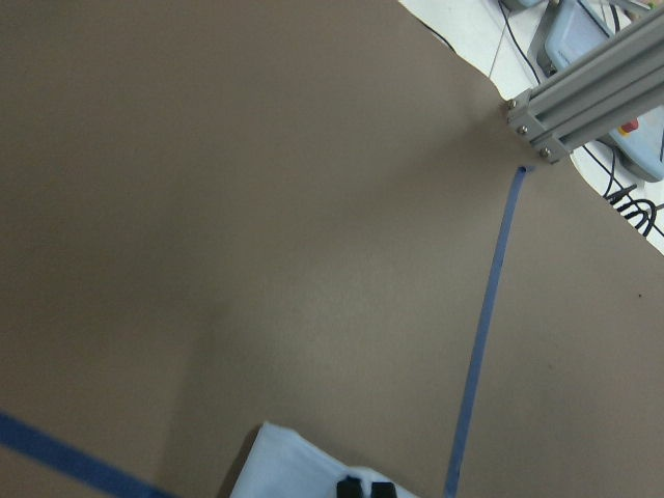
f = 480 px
Depth to the surface at (350, 447), please.
Options: 267mm | 506mm | 141mm
267mm
If you measured from the camera, would the surface at (221, 387) or the surface at (505, 241) be closer?
Options: the surface at (221, 387) | the surface at (505, 241)
the surface at (221, 387)
The surface at (287, 208) — depth?
Options: 529mm | 946mm | 296mm
296mm
